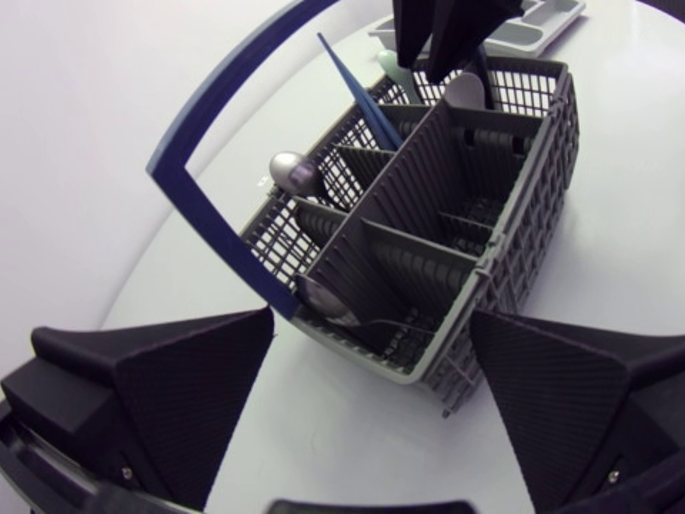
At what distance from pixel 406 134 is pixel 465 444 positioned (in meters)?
0.228

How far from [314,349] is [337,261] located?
13.6 cm

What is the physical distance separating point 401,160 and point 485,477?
207 mm

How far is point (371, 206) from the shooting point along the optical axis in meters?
0.170

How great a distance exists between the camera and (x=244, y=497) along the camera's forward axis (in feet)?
0.727

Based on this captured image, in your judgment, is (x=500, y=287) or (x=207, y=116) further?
(x=500, y=287)

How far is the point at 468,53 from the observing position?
0.169 meters

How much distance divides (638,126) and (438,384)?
339 millimetres

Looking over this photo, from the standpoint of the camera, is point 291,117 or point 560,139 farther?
point 291,117

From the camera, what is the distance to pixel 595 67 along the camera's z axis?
277 mm

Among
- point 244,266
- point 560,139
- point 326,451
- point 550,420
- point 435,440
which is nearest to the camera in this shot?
point 550,420

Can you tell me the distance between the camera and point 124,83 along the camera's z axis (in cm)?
47.7

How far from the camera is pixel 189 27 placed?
528 millimetres

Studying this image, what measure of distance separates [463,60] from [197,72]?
2.110 ft

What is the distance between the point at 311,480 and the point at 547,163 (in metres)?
0.268

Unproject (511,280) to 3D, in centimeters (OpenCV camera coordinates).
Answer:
(7.9, 1.2, 13.8)

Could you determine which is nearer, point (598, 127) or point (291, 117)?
point (598, 127)

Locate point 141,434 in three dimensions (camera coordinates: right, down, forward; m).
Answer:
(-0.037, 0.033, 0.044)

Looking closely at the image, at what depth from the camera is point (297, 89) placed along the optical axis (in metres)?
0.661

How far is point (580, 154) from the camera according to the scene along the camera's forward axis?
0.779 ft

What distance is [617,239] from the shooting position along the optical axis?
0.607ft

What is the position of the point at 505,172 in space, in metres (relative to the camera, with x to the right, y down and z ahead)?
(0.111, -0.057, 0.196)

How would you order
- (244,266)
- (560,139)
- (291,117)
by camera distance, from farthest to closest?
(291,117), (560,139), (244,266)
